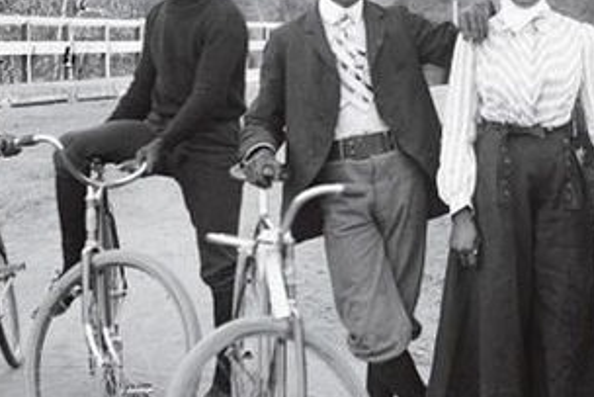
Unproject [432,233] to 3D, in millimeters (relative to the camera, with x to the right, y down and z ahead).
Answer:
(1134, 294, 13252)

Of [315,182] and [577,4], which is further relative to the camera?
[577,4]

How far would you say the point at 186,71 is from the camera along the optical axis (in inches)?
229

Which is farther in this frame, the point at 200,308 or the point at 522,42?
the point at 200,308

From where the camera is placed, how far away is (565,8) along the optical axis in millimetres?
76976

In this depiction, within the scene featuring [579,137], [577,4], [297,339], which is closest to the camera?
[297,339]

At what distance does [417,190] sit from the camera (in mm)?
5263

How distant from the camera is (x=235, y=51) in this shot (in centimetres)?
575

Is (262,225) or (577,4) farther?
(577,4)

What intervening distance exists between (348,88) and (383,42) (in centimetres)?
19

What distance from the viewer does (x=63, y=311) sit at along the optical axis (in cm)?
540

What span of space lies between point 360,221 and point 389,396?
2.11 feet

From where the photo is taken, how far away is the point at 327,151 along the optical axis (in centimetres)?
518

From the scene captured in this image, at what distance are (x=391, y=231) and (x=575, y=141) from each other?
2.20ft

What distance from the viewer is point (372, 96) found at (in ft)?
17.2

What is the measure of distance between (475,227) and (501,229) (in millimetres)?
85

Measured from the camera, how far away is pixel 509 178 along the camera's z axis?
5038 millimetres

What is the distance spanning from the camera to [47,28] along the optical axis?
2880cm

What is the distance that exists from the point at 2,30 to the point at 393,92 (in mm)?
23485

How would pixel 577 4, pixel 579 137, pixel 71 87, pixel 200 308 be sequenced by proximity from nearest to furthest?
pixel 579 137, pixel 200 308, pixel 71 87, pixel 577 4

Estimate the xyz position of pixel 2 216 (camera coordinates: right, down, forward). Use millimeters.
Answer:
(-2180, 131, 11803)

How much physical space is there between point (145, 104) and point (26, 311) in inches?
99.6

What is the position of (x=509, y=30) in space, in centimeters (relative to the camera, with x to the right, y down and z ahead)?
(68, -54, 507)
